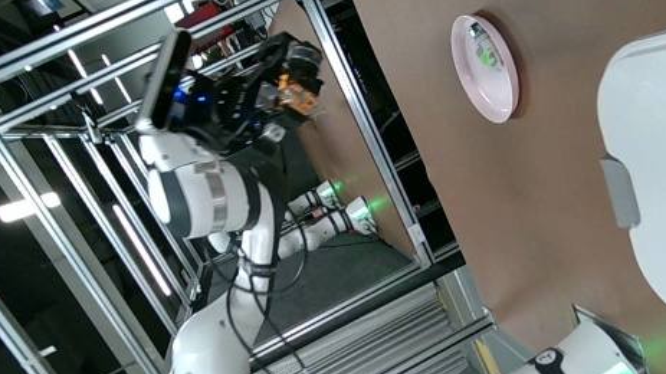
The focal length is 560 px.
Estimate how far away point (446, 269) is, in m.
2.334
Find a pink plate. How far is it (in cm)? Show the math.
Location: (484, 66)
Opposite edges: (468, 15), (503, 121)
Apparent size = √((503 − 468)² + (121 − 15)²) = 112 px
Real size ≈ 17.9 cm
Distance = focal length × real size ÷ apparent size = 560 × 17.9 ÷ 112 = 89.5 cm
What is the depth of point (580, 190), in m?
0.854
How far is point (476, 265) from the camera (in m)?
1.570
